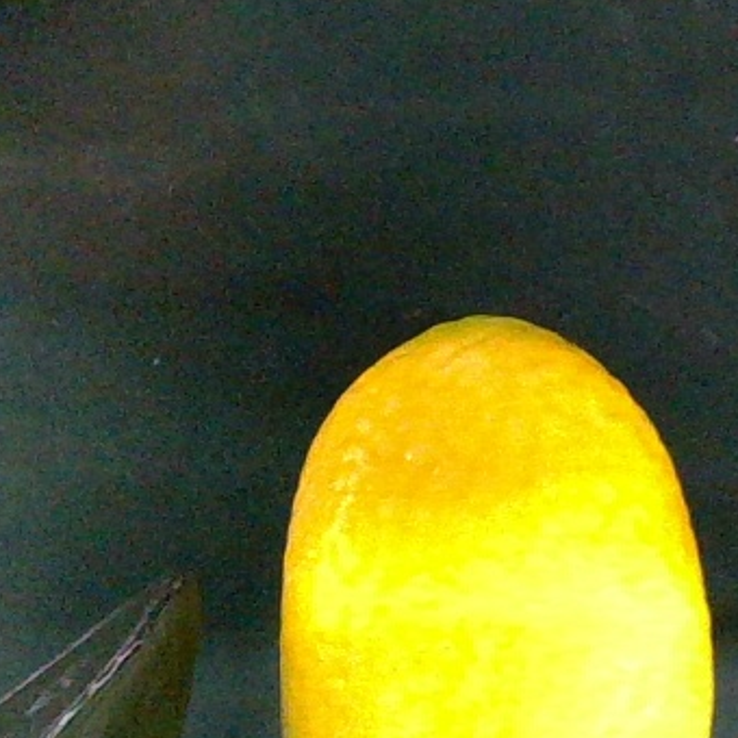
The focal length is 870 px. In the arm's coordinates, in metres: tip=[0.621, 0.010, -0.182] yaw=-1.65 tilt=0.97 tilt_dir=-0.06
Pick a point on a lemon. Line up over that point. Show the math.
Lemon: at (495, 630)
Spot straight below the gripper: (540, 605)
Gap right in the image ≈ -0.006 m
Gap up in the image ≈ -0.006 m
Image right, in the arm's axes = (cos(yaw), sin(yaw)) = (cos(-1.65), sin(-1.65)) = (-0.079, -0.997)
Image up, in the arm's axes = (-sin(yaw), cos(yaw)) = (0.997, -0.079)
Move = gap right × image right + gap up × image up = -0.006 × (-0.079, -0.997) + (-0.006) × (0.997, -0.079) = (-0.006, 0.006) m
New position = tip + move = (0.621, 0.010) + (-0.006, 0.006) = (0.615, 0.016) m
Length of the move = √((-0.006)² + 0.006²) = 0.008 m
Lined up already (within 0.02 m)? 0.008 < 0.02, so yes
